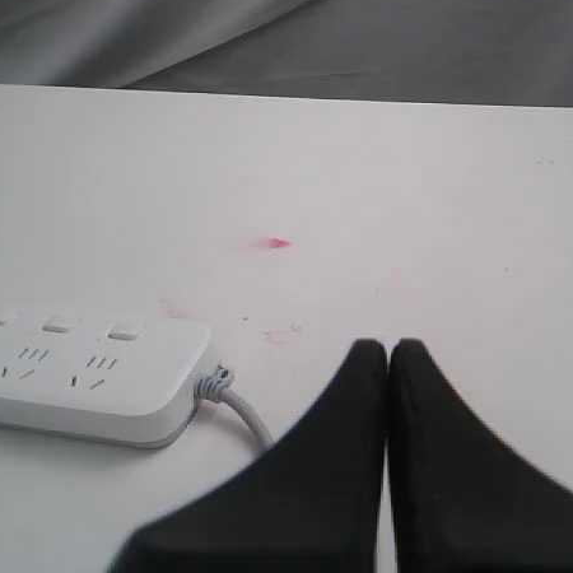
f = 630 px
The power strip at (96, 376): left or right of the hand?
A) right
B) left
B)
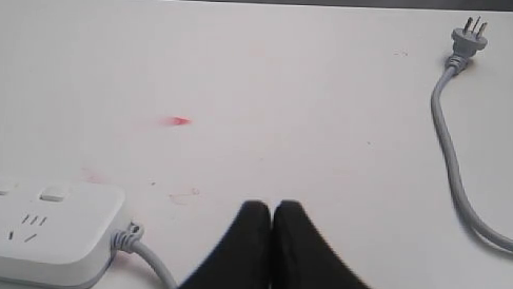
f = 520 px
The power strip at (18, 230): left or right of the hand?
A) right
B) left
B)
